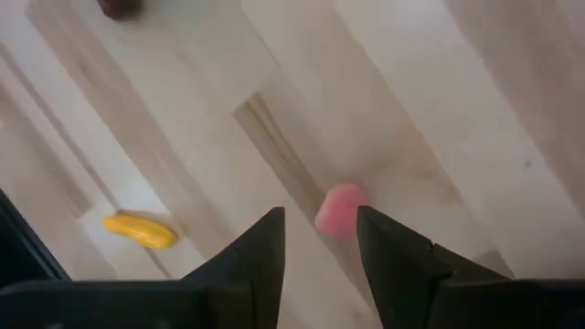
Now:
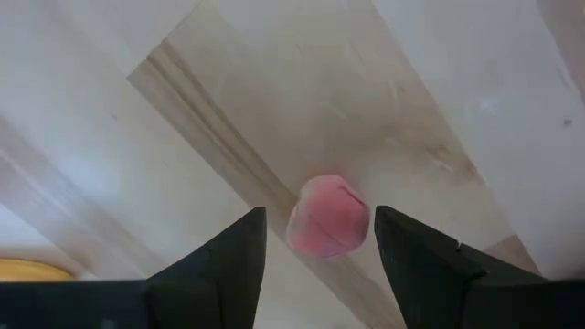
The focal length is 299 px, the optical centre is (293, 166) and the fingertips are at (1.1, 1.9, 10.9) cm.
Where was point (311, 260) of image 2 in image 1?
[331, 244]
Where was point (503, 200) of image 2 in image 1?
[483, 220]
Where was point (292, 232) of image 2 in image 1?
[319, 221]
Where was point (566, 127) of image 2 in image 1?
[527, 168]
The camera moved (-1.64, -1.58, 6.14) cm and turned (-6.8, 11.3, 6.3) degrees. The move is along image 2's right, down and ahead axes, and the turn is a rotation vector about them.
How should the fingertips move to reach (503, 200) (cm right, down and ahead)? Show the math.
Match in image 1: (483, 220)
Lens distortion: small
Corrected for the turn = (483, 220) rotated by (6.8, -11.3, -6.3) degrees = (410, 165)
Disparity in x = 410 - 503 = -93 px
Pixels from centre = 410 - 293 = 117 px
Depth = (focal length × move right - pixels from centre × move ahead) / disparity = (299 × (-1.64) - 117 × 6.14) / (-93) = (-490.36 - 718.38) / (-93) = -1208.74 / (-93) = 13.0 cm
Right of the camera ≈ 9.3 cm
Down from the camera ≈ 1.5 cm
Offset = (right, down, depth) - fingertips = (9.3, 1.5, 13.0) - (1.1, 1.9, 10.9) = (8.2, -0.4, 2.1) cm
Between the fingers? no
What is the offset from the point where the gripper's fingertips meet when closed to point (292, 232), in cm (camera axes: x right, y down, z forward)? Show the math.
Match in image 1: (319, 221)
Lens distortion: small
Corrected for the turn = (319, 221) rotated by (6.8, -11.3, -6.3) degrees = (264, 185)
Disparity in y = 185 - 232 = -47 px
Pixels from centre = 185 - 166 = 19 px
Depth = (focal length × move down - pixels from centre × move ahead) / disparity = (299 × (-1.58) - 19 × 6.14) / (-47) = (-472.42 - 116.66) / (-47) = -589.08 / (-47) = 12.5 cm
Right of the camera = (x - centre x) × depth / focal length = (292 - 293) × 12.5 / 299 = 0.0 cm
Down from the camera = (y - centre y) × depth / focal length = (232 - 166) × 12.5 / 299 = 2.8 cm
Offset = (right, down, depth) - fingertips = (0.0, 2.8, 12.5) - (1.1, 1.9, 10.9) = (-1.1, 0.9, 1.6) cm
Between the fingers? maybe
